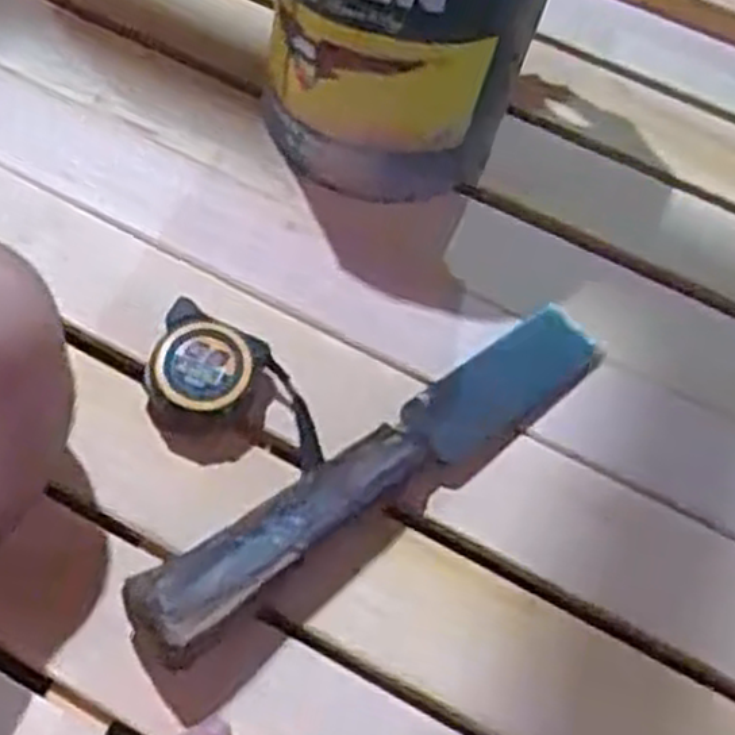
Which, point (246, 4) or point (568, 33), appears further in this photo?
point (568, 33)

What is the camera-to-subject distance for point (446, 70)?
551mm

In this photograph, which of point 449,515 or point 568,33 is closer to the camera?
point 449,515

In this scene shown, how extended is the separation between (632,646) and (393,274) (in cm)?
24.1

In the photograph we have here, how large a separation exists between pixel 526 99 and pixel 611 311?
6.89 inches

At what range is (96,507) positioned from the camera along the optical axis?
1.790ft

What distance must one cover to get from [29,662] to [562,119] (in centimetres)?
47.6

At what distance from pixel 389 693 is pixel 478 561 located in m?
0.082

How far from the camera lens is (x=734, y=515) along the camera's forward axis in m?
0.592

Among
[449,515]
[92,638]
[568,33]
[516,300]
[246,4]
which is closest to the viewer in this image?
[92,638]

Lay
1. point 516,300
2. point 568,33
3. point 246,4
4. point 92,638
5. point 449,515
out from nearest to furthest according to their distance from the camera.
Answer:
point 92,638
point 449,515
point 516,300
point 246,4
point 568,33

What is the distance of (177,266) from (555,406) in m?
0.235

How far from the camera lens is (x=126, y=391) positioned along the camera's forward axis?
58.0 centimetres

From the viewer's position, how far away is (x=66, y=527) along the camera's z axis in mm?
539

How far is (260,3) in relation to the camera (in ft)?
2.382

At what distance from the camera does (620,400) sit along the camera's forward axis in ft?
2.024

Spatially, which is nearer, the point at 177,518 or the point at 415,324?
the point at 177,518

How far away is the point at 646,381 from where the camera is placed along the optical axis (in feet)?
2.049

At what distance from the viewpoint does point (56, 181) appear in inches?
24.88

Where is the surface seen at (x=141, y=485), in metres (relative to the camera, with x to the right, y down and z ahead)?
(-0.120, 0.061, 0.553)

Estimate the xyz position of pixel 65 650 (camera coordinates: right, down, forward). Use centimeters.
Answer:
(-14.5, 13.3, 51.0)

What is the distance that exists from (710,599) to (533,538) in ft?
0.308

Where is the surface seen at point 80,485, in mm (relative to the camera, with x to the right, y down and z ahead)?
(-151, 61, 547)
